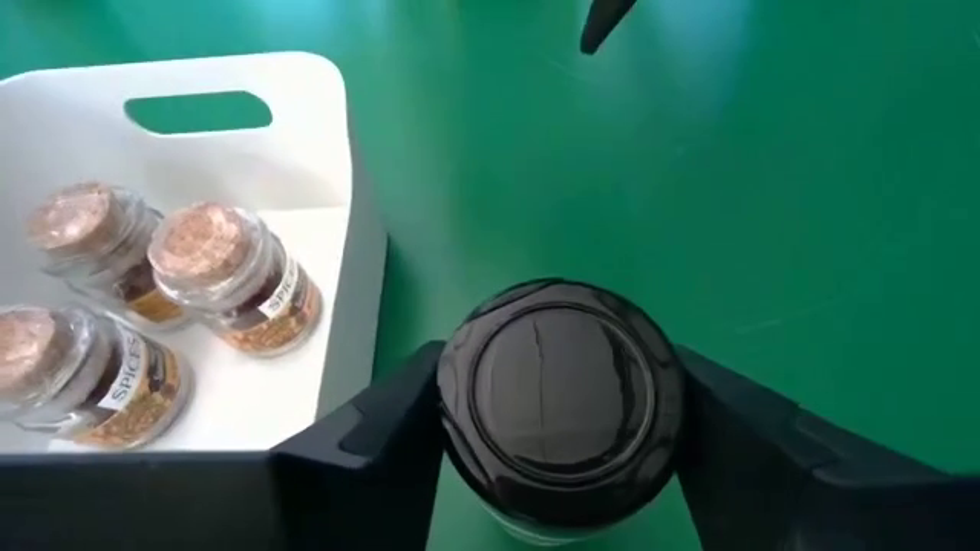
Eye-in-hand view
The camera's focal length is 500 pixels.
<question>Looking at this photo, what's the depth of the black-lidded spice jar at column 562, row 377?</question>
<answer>Approximately 3.3 inches</answer>
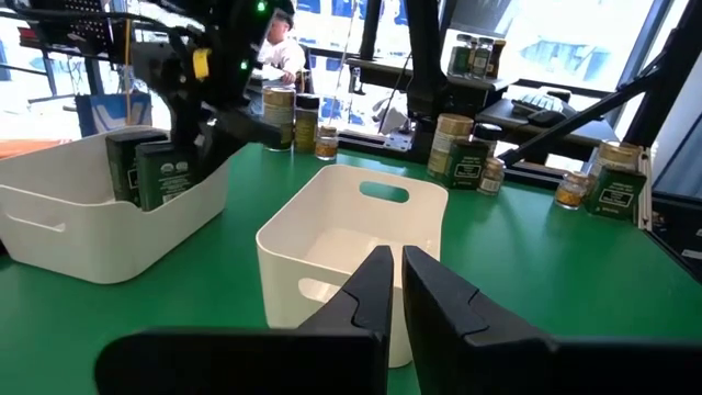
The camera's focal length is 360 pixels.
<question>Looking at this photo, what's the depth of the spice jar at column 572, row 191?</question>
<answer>Approximately 23.2 inches</answer>
